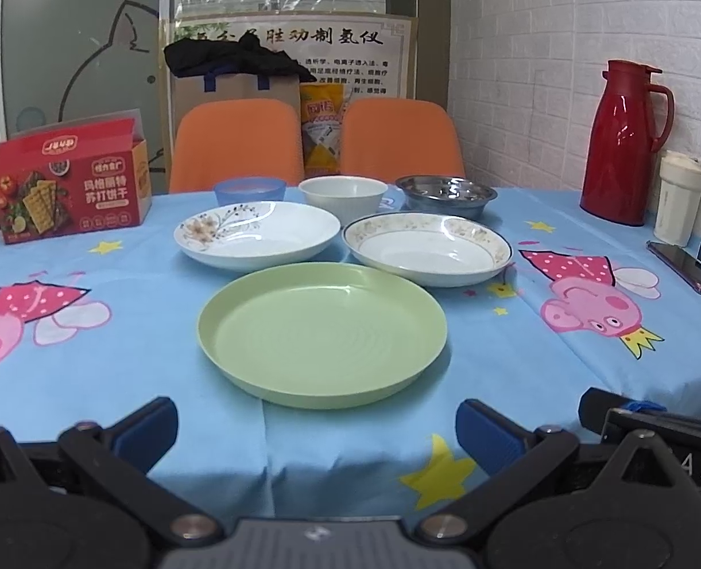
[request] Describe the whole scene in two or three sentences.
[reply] A table with a light blue cartoon-print cloth holds a green plate, two white dishes with floral decoration, and several bowls behind them. A red box stands on the left, and a red jug and a white cup are on the right. Two orange chairs are behind the table, and dark gripper parts are visible along the bottom edge.
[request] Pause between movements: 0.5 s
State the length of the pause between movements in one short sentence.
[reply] The pause between movements is 0.5 s.
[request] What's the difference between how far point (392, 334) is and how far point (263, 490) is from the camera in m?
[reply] 0.115
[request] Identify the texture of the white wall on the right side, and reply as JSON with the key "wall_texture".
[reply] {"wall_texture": "brick"}
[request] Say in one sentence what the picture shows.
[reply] The picture shows plates and bowls set out on a covered table, seen from just behind a robotic gripper.
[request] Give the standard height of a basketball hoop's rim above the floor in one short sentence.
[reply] A standard basketball rim is 10 feet (about 3.05 metres) above the floor.
